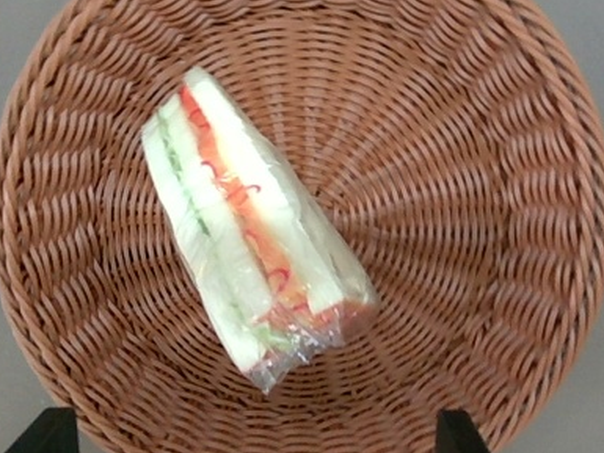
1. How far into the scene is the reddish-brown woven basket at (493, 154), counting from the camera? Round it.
Looks like 0.32 metres.
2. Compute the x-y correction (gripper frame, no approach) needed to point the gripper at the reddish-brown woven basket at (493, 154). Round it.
You'd move 0.11 metres to the right and 0.06 metres up.
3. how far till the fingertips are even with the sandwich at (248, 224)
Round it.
Roughly 0.08 metres ahead of the tips.
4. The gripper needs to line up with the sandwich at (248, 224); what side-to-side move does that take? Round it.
Approximately 0.01 metres to the left.
